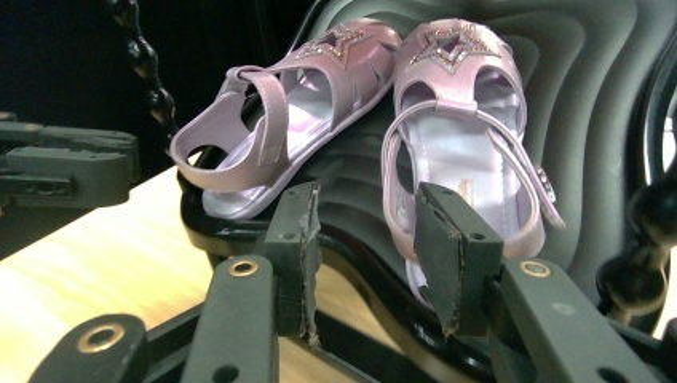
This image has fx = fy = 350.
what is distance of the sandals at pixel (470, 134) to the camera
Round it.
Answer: 19 cm
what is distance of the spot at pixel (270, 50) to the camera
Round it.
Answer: 139 cm
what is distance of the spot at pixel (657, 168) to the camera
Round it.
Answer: 16 cm
